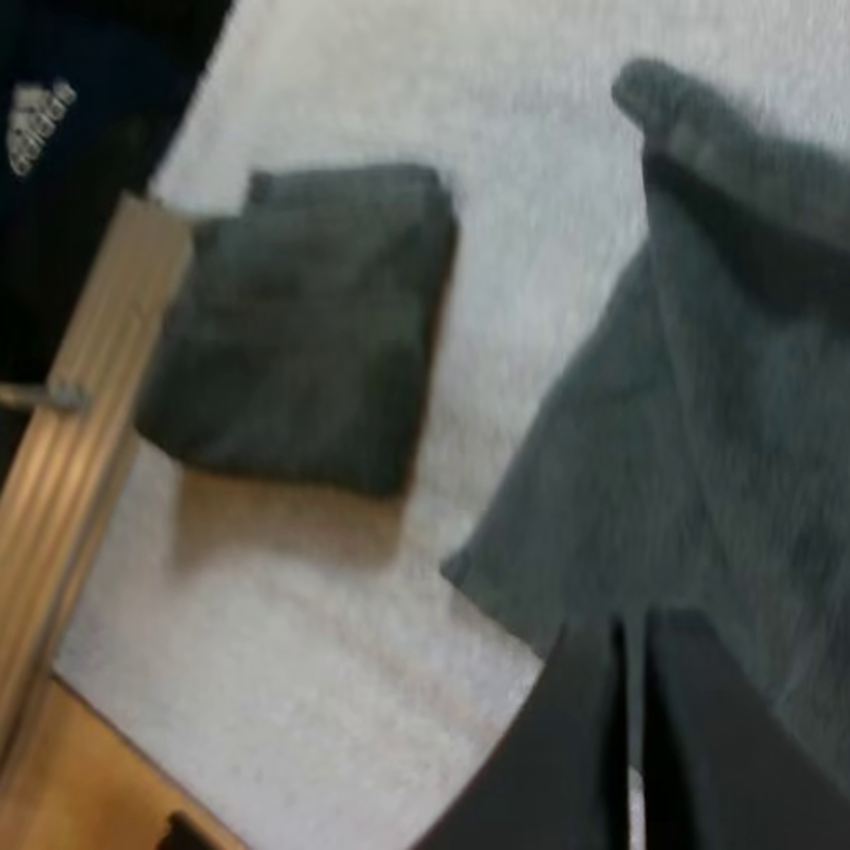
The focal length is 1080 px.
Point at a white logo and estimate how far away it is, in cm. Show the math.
Location: (41, 124)
Opposite edges: (11, 110), (51, 135)
Span in pixels = √((51 - 11)² + (135 - 110)²) = 47 px
True span ≈ 3.0 cm
Depth = focal length · true span / span in pixels = 1080 · 3.0 / 47 = 68.9 cm
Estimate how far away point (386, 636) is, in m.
0.438
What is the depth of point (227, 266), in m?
0.511
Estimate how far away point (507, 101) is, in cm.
46.9
